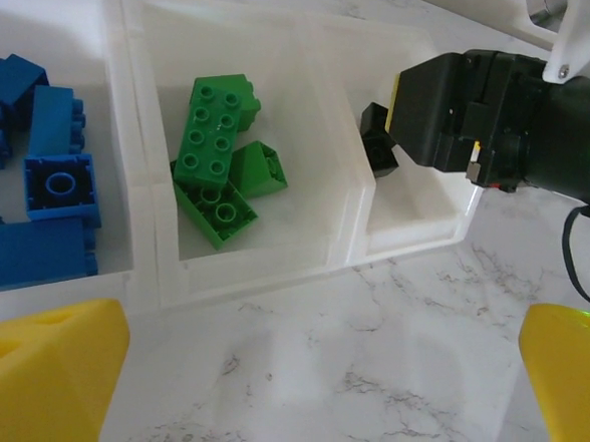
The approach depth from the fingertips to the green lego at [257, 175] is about 7.0 in.
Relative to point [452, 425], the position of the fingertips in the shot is higher.
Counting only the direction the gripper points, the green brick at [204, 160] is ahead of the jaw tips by 6.0 in.
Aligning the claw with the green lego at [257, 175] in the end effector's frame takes 1.9 in to the left and 1.9 in down.
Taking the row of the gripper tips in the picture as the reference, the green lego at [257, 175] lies above it.
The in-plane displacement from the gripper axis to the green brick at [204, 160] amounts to 3.0 in to the left and 1.0 in down.
